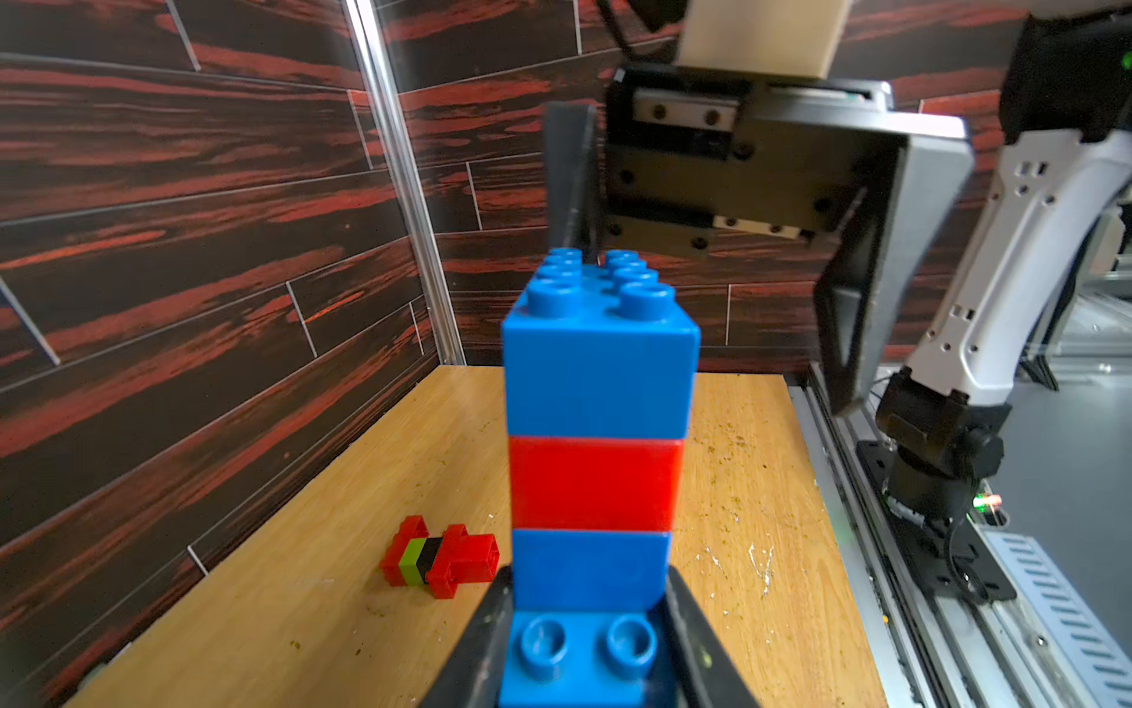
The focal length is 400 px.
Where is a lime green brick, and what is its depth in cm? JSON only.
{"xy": [414, 547], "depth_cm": 43.1}
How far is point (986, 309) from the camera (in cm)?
32.1
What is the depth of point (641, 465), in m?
0.07
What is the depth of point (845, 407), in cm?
14.6
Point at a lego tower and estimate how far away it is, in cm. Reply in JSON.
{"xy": [599, 333], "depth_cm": 6.4}
